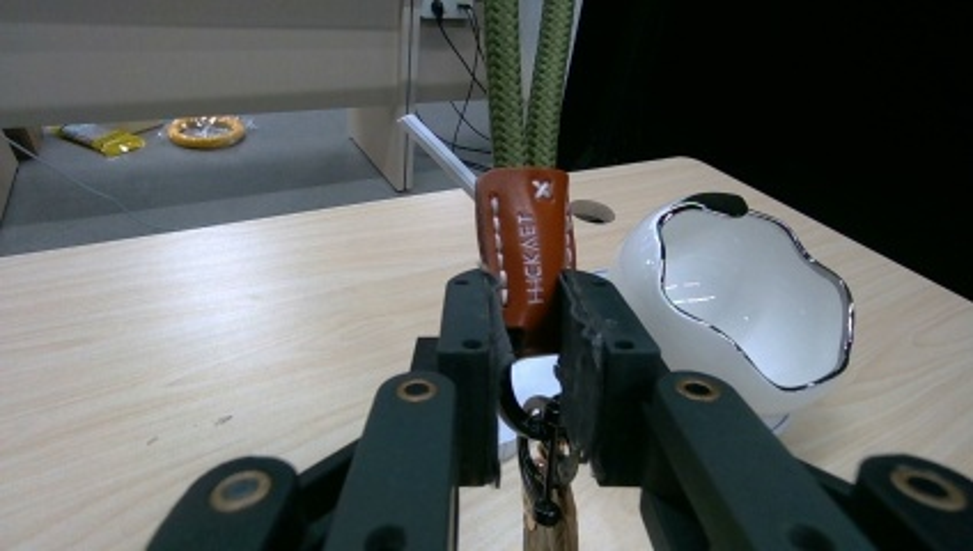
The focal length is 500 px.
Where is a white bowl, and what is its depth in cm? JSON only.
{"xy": [744, 311], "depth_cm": 33.6}
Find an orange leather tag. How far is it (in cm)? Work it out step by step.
Position in the image: (524, 233)
Edge pixels: (519, 168), (537, 351)
Size in the image = sqrt((537 - 519)**2 + (351 - 168)**2) = 184 px
Real size ~ 4.0 cm
Distance = focal length * real size / size in the image = 500 * 4.0 / 184 = 10.9 cm
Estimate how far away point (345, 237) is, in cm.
41.8
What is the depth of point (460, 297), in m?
0.094
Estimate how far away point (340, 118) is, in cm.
234.1
